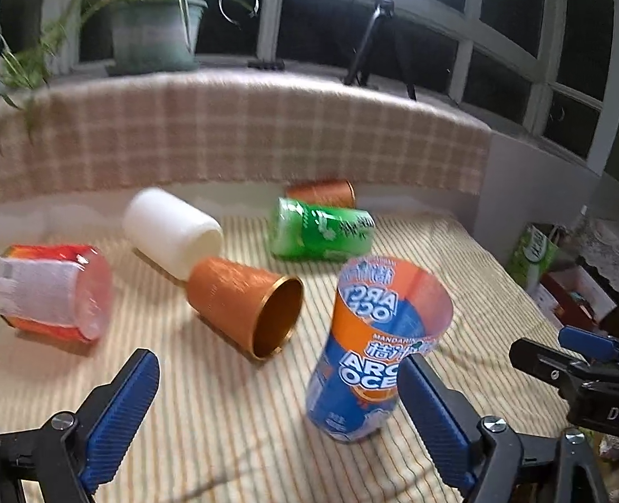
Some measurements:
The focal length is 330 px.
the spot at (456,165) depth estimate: 510 mm
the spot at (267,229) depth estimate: 423 mm
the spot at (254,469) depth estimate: 179 mm
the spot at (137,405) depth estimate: 83 mm
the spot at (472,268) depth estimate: 441 mm
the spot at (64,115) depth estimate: 269 mm
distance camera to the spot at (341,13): 963 mm
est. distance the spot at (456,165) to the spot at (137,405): 564 mm
